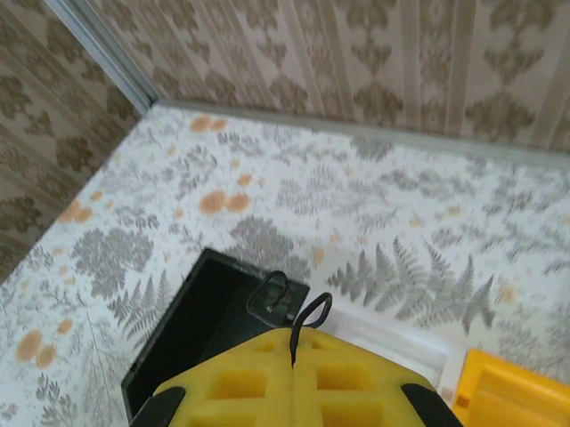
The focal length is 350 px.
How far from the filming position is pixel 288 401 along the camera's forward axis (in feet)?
0.194

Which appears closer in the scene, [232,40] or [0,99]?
[232,40]

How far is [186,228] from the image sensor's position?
476mm

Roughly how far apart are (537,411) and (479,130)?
0.972 feet

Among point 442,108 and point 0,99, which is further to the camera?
point 0,99

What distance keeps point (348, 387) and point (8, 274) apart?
736 mm

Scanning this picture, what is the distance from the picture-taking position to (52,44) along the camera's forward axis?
0.573 meters

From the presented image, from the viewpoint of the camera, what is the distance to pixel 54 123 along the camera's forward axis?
60.7cm

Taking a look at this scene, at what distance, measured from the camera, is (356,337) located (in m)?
0.331

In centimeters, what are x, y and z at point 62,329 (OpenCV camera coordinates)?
(-29.4, 15.2, 45.0)

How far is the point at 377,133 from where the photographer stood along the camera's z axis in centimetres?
46.4

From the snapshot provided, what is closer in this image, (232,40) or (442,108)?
(442,108)

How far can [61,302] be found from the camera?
47.5 cm

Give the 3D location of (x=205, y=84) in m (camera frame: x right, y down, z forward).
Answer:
(-0.146, -0.229, 0.614)

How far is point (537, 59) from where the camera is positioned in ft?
1.040

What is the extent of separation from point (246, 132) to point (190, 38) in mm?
165

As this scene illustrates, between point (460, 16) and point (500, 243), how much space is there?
218mm
